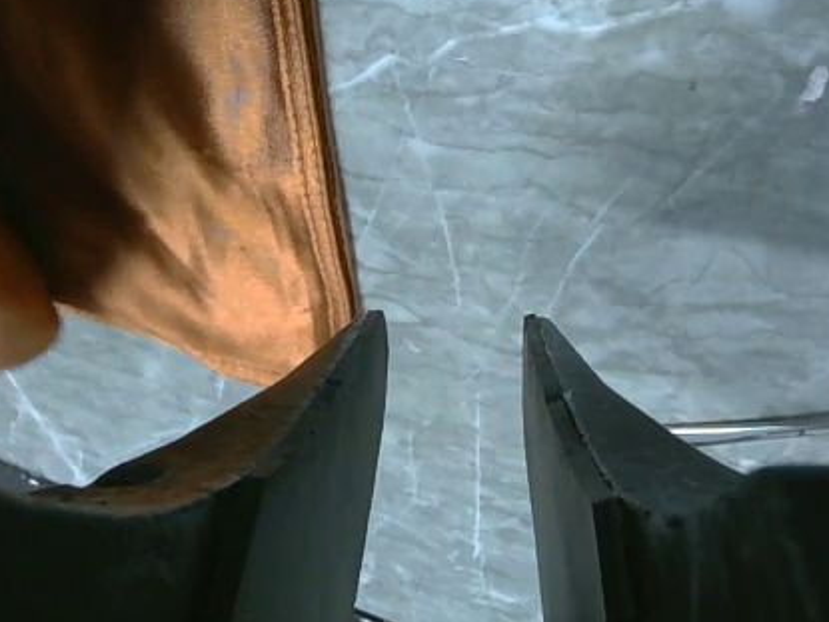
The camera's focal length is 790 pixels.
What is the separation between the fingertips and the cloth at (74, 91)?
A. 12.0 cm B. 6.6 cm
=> A
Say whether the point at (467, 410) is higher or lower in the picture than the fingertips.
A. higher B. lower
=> B
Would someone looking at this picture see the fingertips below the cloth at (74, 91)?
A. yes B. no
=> A
